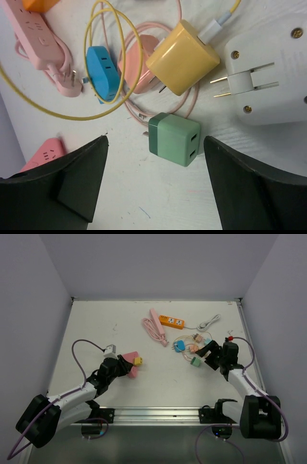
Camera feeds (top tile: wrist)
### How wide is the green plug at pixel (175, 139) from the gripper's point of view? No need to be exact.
about 0.05 m

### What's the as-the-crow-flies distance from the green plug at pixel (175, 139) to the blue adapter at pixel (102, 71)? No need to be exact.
about 0.12 m

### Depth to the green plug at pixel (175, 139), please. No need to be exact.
about 0.17 m

